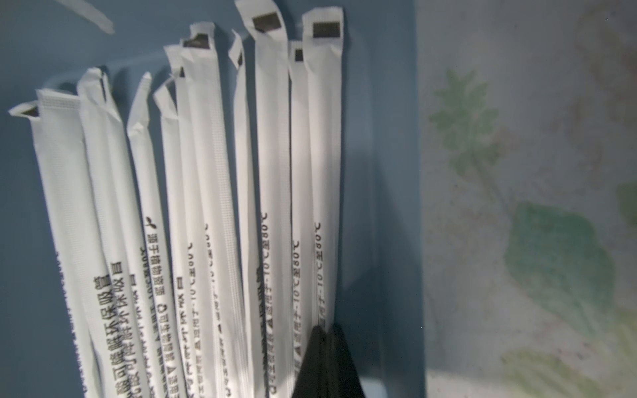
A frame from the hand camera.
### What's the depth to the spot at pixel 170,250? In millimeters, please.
101

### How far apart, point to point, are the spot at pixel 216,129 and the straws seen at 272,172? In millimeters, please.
28

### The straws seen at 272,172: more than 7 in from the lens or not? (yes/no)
No

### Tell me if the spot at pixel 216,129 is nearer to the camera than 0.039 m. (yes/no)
No

